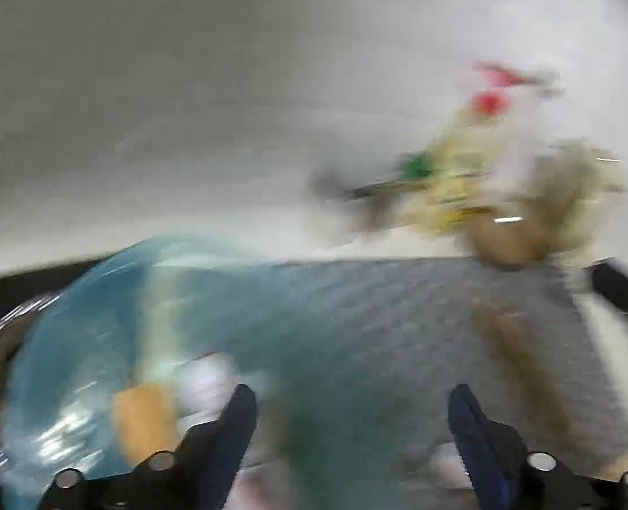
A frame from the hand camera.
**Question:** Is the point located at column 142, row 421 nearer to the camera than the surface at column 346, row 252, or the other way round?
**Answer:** The point located at column 142, row 421.

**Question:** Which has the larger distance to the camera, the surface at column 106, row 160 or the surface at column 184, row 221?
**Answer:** The surface at column 184, row 221.

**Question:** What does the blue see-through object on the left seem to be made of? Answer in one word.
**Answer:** Plastic

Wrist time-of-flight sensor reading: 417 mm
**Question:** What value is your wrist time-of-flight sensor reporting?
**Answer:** 417 mm

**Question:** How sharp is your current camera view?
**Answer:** The view is quite blurry, so most details are smeared.

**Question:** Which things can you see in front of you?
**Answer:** I can see a blue translucent round object, a grey mat, a long brown object, a cluster of yellow, red and green items, and my dark gripper fingers.

